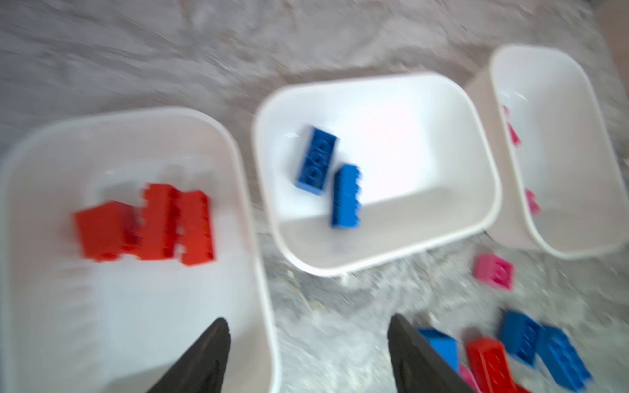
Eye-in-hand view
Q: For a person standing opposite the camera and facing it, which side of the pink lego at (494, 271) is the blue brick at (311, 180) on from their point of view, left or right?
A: Right
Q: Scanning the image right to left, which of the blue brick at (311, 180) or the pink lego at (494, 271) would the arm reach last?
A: The blue brick
